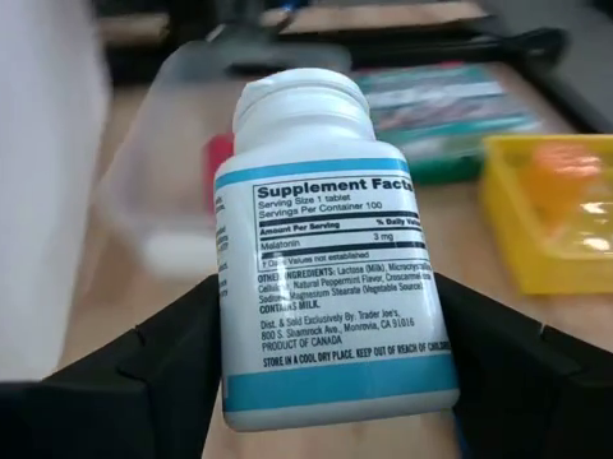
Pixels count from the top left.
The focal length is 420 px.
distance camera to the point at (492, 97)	36.1 cm
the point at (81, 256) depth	29.1 cm
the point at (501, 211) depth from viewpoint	29.9 cm
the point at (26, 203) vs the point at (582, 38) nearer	the point at (26, 203)
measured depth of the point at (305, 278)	8.5 cm
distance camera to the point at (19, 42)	23.4 cm
